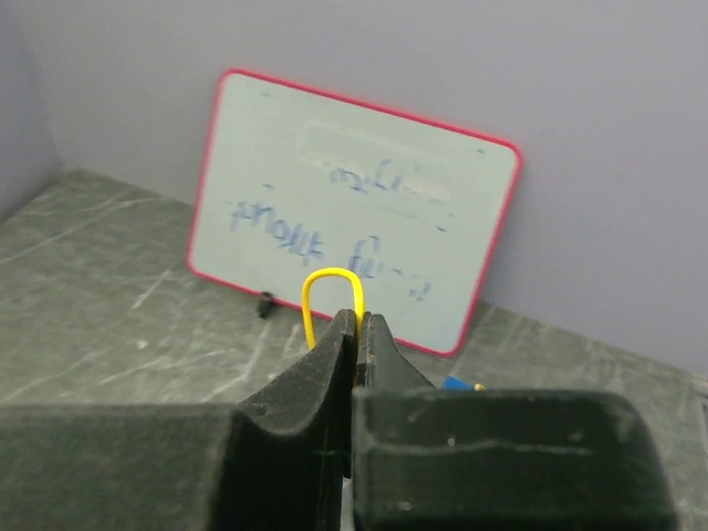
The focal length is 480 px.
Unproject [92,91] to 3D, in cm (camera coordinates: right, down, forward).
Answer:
(-41.3, -27.6, 77.7)

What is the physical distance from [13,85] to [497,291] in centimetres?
81.7

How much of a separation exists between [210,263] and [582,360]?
58.4 cm

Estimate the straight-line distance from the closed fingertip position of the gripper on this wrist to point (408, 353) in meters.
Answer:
0.566

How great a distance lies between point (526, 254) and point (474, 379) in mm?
198

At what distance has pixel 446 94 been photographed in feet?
1.915

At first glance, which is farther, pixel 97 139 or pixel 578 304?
pixel 97 139

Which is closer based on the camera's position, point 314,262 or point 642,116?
point 642,116

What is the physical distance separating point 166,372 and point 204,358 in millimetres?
49

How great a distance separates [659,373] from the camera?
2.361 ft

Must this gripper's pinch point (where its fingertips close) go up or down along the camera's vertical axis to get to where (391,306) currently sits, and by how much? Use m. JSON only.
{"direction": "down", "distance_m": 0.040}

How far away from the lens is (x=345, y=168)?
2.118ft

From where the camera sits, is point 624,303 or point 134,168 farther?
point 134,168

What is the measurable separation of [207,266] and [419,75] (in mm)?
404

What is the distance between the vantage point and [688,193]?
0.550 meters

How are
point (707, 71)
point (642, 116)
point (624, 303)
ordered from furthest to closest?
point (624, 303), point (642, 116), point (707, 71)

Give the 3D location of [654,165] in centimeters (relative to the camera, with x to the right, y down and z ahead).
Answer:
(35.6, -11.9, 54.5)

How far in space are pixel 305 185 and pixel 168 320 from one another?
273 mm

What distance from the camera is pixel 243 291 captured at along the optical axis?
0.743 metres

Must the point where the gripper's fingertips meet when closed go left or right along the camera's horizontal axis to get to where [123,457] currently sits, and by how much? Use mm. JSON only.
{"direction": "left", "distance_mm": 18}

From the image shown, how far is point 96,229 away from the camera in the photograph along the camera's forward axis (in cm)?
79.5

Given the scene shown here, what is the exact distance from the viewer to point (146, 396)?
618 millimetres

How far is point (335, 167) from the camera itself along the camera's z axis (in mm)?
649

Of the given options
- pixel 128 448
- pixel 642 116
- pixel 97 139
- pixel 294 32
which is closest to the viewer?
pixel 128 448

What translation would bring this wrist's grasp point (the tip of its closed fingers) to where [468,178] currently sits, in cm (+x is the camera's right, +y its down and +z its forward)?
(14.5, -13.0, 46.0)

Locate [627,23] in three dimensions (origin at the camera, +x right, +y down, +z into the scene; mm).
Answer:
(277, -244, 464)

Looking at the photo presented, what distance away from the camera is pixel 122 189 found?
863mm
